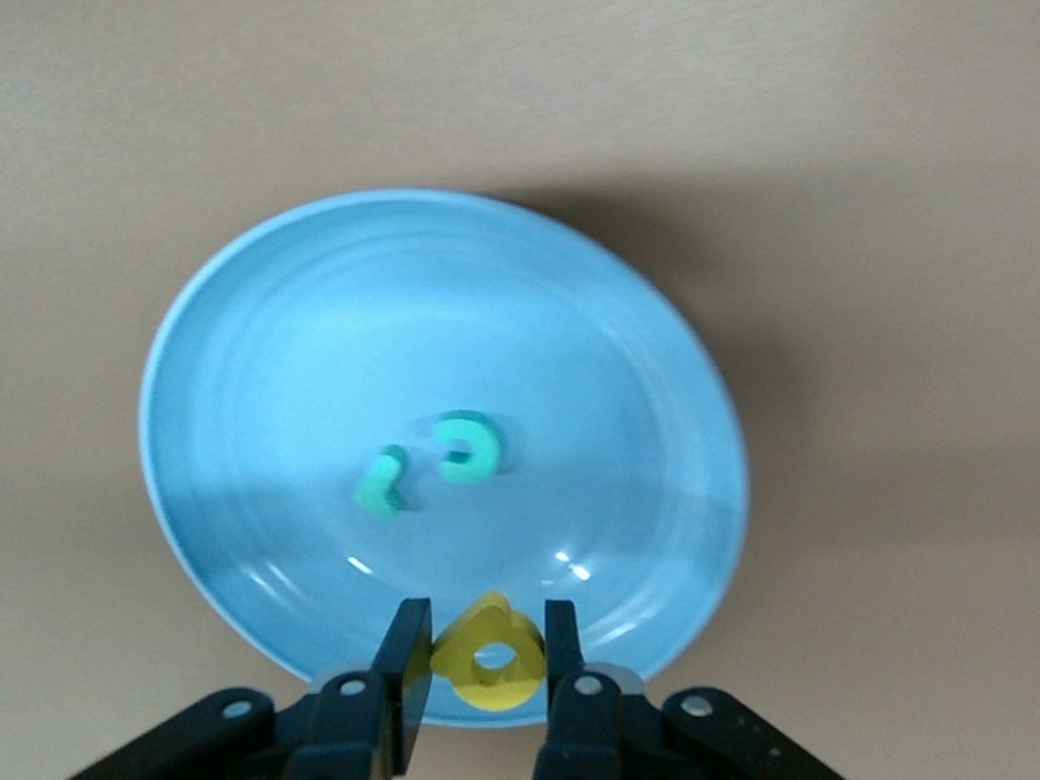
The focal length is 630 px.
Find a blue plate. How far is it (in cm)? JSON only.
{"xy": [363, 316], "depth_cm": 19.9}
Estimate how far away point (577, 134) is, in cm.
17.7
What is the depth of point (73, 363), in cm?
22.5
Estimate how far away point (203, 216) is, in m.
0.199
